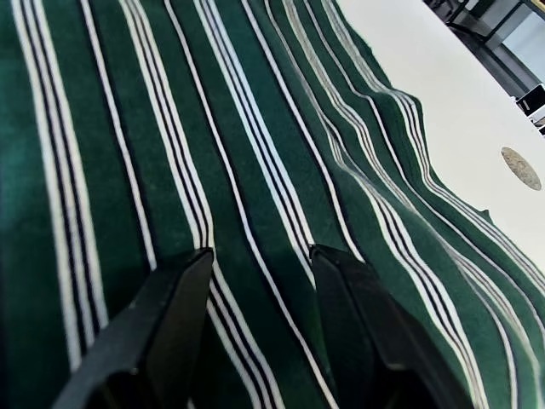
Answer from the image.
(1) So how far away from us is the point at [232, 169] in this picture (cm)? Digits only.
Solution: 12.1
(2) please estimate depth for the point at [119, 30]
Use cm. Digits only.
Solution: 12.9
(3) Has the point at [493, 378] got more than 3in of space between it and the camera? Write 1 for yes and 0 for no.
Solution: 1
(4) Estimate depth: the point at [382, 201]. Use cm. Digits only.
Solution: 14.6
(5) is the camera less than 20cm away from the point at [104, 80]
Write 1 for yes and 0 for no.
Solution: 1
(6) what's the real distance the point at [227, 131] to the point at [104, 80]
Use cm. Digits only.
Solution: 5.7
